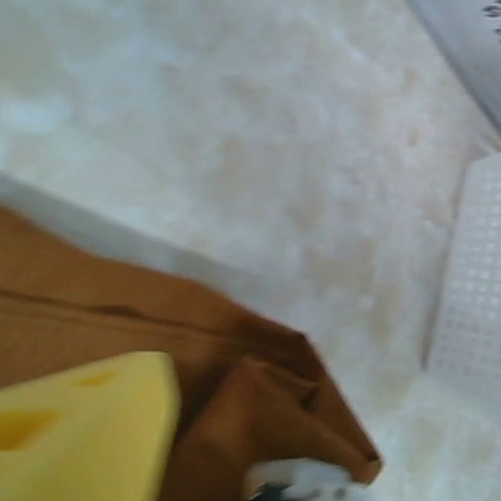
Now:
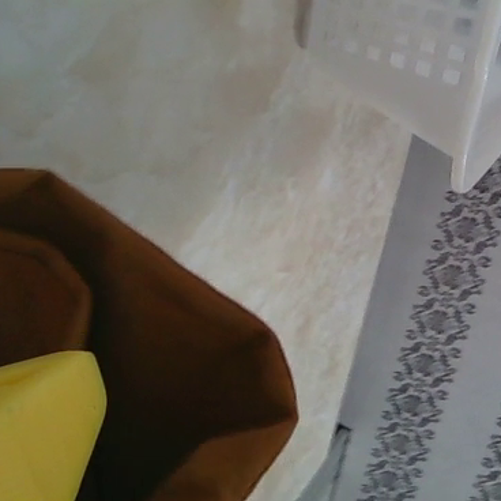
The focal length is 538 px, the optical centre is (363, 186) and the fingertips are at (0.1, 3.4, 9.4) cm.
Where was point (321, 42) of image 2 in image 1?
[436, 368]
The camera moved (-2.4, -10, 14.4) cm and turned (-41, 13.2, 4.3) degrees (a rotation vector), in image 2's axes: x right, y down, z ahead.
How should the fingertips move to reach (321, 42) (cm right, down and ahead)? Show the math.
In image 1: (436, 368)
Lens distortion: small
With the camera's turn undone = (436, 368) rotated by (41, -13.2, -4.3) degrees = (305, -37)
Parallax in y = -37 - 42 = -79 px
Pixels from centre = -37 - 186 = -223 px
Depth = (focal length × move down - pixels from centre × move ahead) / parallax = (538 × (-10) - (-223) × 14.4) / (-79) = (-5380 - (-3211.2)) / (-79) = -2168.8 / (-79) = 27.5 cm
Right of the camera = (x - centre x) × depth / focal length = (321 - 363) × 27.5 / 538 = -2.1 cm
Down from the camera = (y - centre y) × depth / focal length = (42 - 186) × 27.5 / 538 = -7.4 cm
Offset = (right, down, depth) - fingertips = (-2.1, -7.4, 27.5) - (0.1, 3.4, 9.4) = (-2.2, -10.8, 18.1) cm
Between the fingers? no
